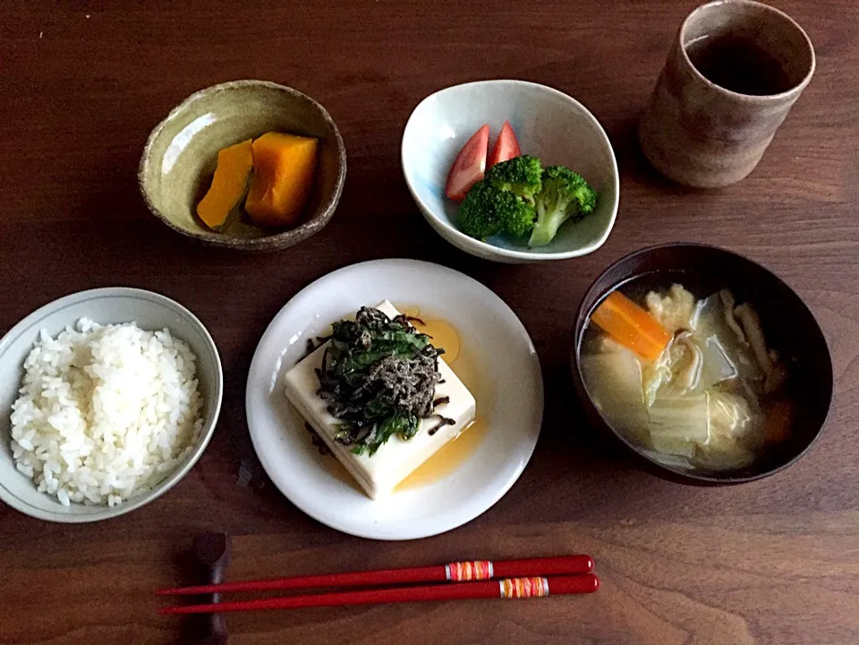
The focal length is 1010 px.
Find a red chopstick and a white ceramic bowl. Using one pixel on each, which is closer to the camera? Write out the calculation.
Red chopstick: pixel (409, 595), depth ≈ 49.6 cm
White ceramic bowl: pixel (535, 136), depth ≈ 59.9 cm
Depths: 49.6 < 59.9
Answer: red chopstick
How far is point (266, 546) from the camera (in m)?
0.51
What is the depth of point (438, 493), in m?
0.52
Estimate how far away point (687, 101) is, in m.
0.55
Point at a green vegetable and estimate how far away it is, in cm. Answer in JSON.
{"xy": [378, 379], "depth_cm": 50.6}
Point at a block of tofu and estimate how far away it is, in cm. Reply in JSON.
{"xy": [395, 449], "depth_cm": 50.5}
